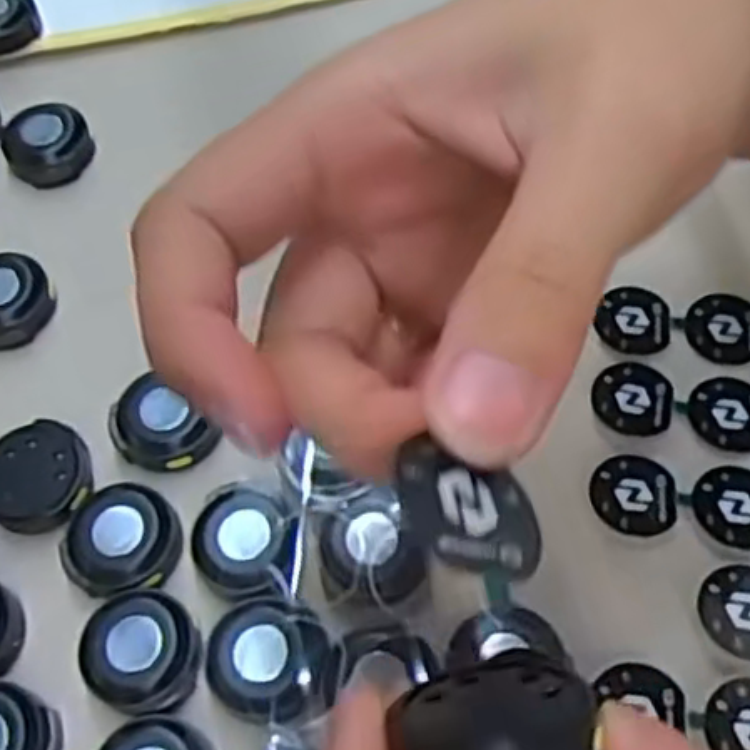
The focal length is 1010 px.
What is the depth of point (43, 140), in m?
0.340
